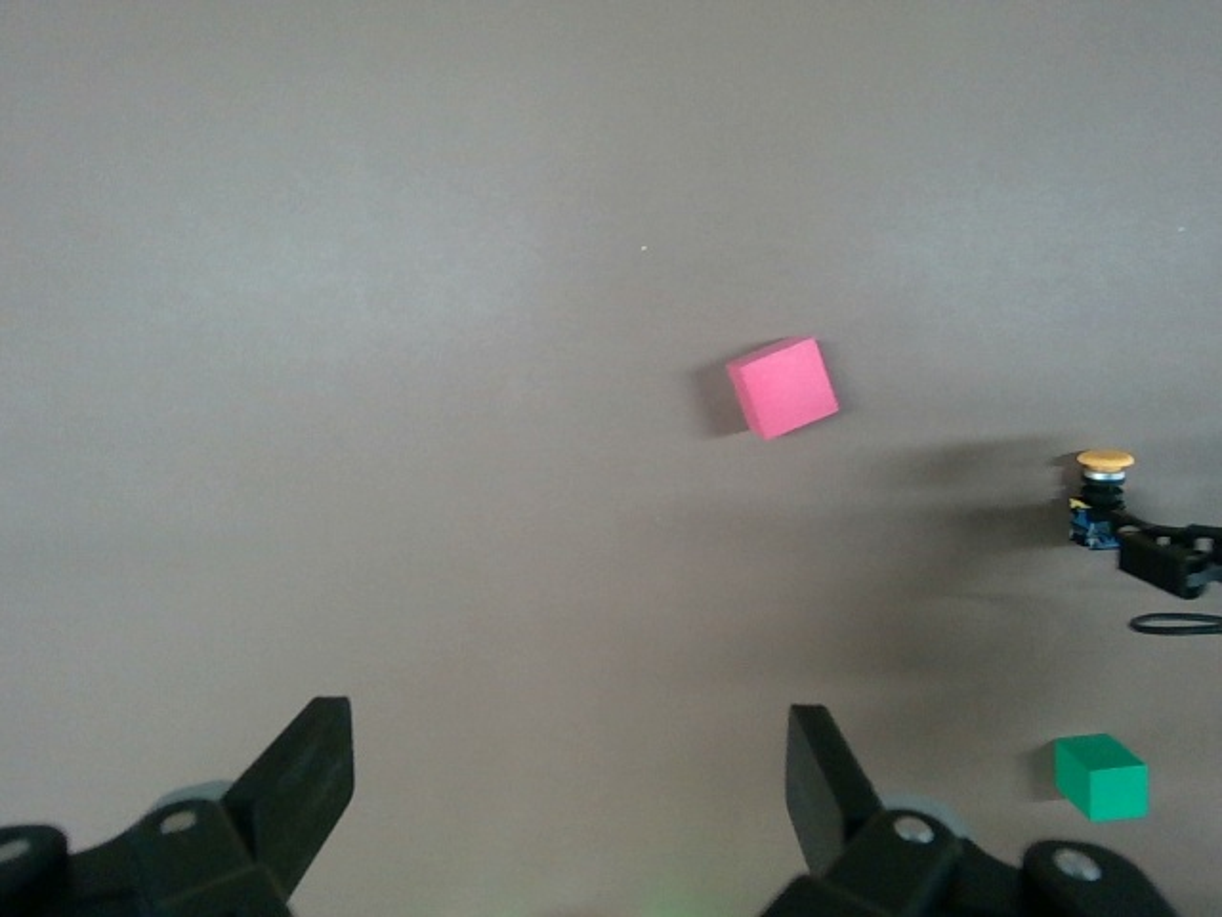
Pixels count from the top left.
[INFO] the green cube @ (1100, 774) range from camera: 621mm.
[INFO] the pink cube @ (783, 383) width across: 66mm.
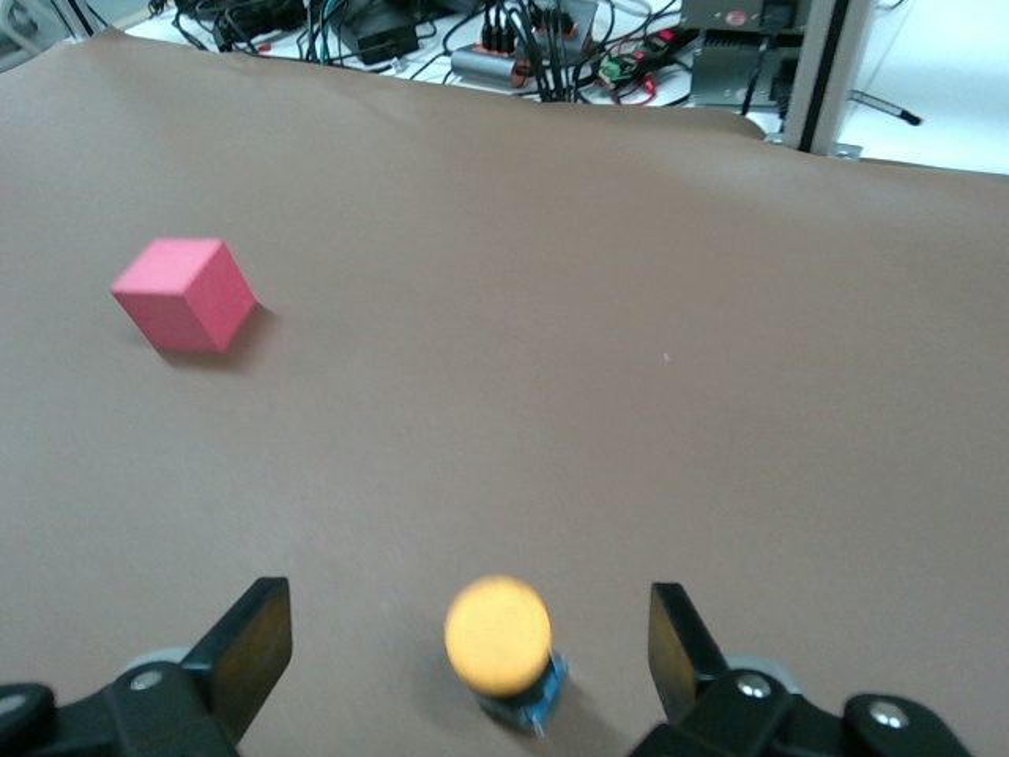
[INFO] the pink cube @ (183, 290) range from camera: 408mm.
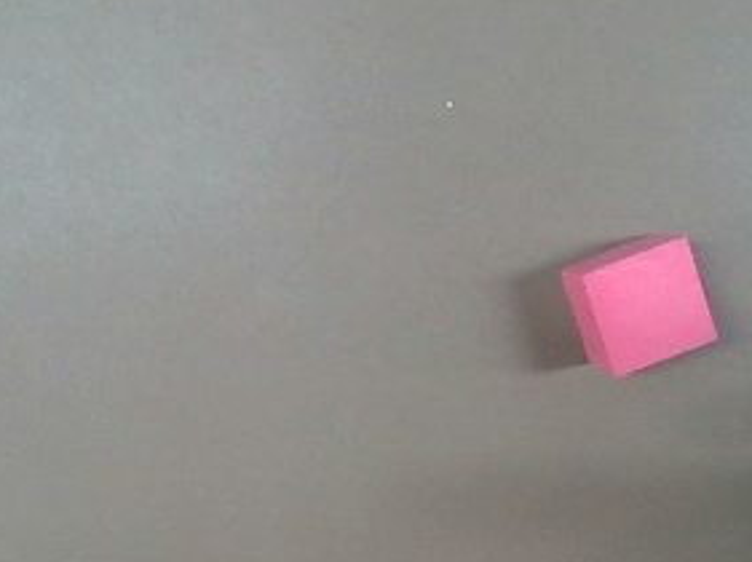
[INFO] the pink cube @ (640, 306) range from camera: 551mm.
